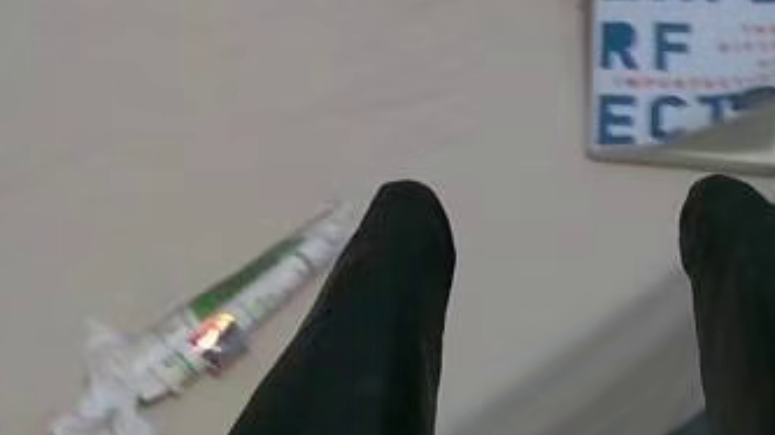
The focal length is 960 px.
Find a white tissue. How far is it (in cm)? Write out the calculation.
Location: (105, 431)
Opposite edges: (55, 421), (135, 398)
Size in pixels = sqrt((135 - 55)**2 + (421 - 398)**2) = 83 px
Physical size ~ 3.8 cm
Distance from the camera = focal length * physical size / size in pixels = 960 * 3.8 / 83 = 44.0 cm
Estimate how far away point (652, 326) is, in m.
0.57
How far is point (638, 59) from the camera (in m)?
0.66
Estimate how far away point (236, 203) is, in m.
0.57
